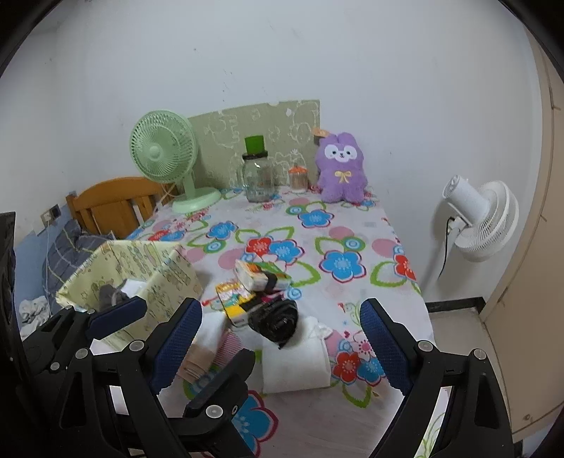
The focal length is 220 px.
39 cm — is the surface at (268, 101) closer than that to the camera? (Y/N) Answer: N
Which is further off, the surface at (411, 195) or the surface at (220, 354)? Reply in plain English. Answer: The more distant is the surface at (411, 195).
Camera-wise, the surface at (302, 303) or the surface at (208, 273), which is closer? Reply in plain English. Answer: The surface at (302, 303), it seems.
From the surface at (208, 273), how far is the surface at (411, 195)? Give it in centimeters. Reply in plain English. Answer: I'd say 69 cm.
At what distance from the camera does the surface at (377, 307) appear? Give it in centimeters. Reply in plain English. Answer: Depth: 10 cm.
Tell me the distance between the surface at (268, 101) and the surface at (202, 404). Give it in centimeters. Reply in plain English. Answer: Around 71 cm, point to point.
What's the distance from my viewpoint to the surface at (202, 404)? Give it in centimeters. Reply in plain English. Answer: I'd say 7 cm.
